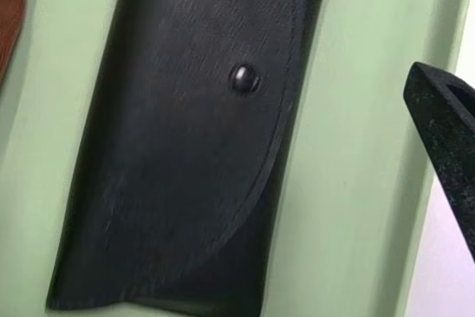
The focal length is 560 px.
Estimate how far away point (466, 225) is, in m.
0.10
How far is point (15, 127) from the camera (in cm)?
22.7
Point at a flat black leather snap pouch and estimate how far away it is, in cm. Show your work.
Pixel: (202, 99)
Edges: (103, 55), (299, 98)
Span in the image = sqrt((299 - 103)^2 + (98 - 55)^2) = 201 px
Real span ≈ 6.6 cm
Depth = focal length * real span / span in the image = 560 * 6.6 / 201 = 18.4 cm
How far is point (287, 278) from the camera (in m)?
0.20
